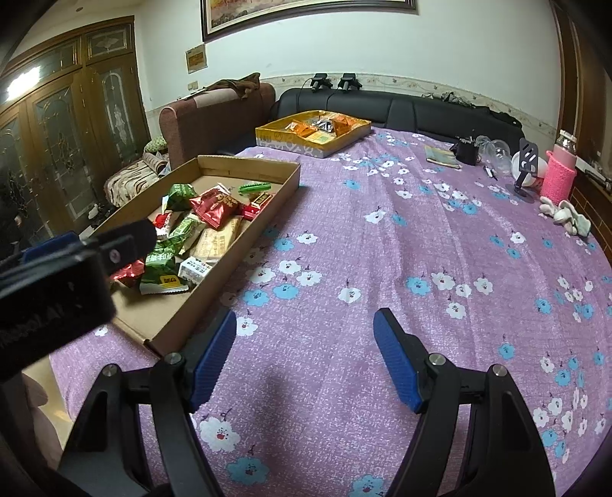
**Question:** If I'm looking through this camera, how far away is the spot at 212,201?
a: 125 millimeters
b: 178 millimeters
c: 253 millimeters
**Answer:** c

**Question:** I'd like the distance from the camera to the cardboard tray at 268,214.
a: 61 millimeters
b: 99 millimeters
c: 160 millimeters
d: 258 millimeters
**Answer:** d

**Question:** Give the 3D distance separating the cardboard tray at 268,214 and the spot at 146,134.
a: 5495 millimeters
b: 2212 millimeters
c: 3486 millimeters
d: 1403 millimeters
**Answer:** c

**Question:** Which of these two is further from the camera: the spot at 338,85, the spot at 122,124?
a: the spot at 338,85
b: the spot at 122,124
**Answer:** b

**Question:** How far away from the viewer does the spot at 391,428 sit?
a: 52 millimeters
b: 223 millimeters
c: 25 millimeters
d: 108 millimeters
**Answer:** d

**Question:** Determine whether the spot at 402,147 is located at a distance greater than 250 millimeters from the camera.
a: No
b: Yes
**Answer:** b

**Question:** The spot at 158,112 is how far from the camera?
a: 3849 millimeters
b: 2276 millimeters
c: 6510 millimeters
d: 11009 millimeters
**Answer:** b

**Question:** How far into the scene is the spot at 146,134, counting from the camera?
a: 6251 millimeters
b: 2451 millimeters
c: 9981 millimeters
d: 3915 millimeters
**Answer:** b

